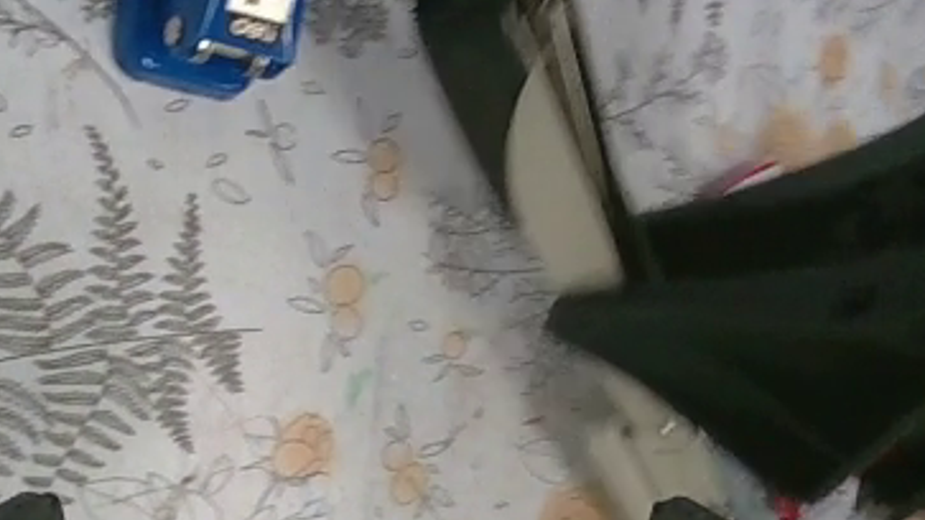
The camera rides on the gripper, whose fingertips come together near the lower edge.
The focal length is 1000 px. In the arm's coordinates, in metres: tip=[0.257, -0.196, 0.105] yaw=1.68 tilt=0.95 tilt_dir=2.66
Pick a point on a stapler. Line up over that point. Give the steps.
Stapler: at (533, 121)
Spot straight below the gripper: (90, 426)
Error right in the picture: about 0.074 m
Error up in the picture: about 0.066 m
Picture right, in the arm's axes = (cos(yaw), sin(yaw)) = (cos(1.68), sin(1.68)) = (-0.109, 0.994)
Picture up, in the arm's axes = (-sin(yaw), cos(yaw)) = (-0.994, -0.109)
Move = error right * picture right + error up * picture up = 0.074 * (-0.109, 0.994) + 0.066 * (-0.994, -0.109) = (-0.074, 0.066) m
Target = tip + move = (0.257, -0.196) + (-0.074, 0.066) = (0.183, -0.130) m
Length of the move = sqrt((-0.074)^2 + 0.066^2) = 0.099 m
Lined up to begin with (within 0.02 m)? 0.099 >= 0.02, so no
